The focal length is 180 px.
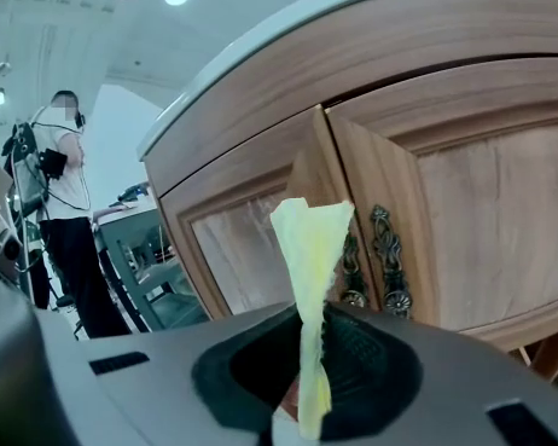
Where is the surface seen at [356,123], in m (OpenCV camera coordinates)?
(0.051, -0.068, 0.107)

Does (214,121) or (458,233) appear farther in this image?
(214,121)

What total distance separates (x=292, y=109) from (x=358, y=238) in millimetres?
113

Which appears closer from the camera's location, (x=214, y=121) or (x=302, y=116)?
(x=302, y=116)

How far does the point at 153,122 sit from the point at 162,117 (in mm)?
26

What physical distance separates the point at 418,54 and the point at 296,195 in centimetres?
13.8

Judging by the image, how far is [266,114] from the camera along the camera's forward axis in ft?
0.454

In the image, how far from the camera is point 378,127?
101 millimetres

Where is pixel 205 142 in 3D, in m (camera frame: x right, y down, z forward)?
(-0.079, -0.083, 0.182)

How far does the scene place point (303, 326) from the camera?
3.40 inches

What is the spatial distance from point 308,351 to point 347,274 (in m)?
0.075

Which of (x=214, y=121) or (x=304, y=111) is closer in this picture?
(x=304, y=111)

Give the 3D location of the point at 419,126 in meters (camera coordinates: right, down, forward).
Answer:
(0.088, -0.063, 0.087)

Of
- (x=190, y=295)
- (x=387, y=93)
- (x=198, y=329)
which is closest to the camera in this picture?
(x=198, y=329)

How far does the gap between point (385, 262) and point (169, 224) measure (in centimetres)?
29.4

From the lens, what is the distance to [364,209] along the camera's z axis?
12.3 cm

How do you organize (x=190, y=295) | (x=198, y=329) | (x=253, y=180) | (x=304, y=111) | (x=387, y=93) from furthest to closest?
1. (x=190, y=295)
2. (x=253, y=180)
3. (x=304, y=111)
4. (x=387, y=93)
5. (x=198, y=329)

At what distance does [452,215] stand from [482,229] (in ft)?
0.093

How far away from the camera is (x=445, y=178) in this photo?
89 mm

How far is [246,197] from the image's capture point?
0.180m

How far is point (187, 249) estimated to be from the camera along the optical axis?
0.266 metres

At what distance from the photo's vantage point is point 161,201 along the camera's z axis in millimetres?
268

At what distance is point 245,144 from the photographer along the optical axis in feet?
0.518
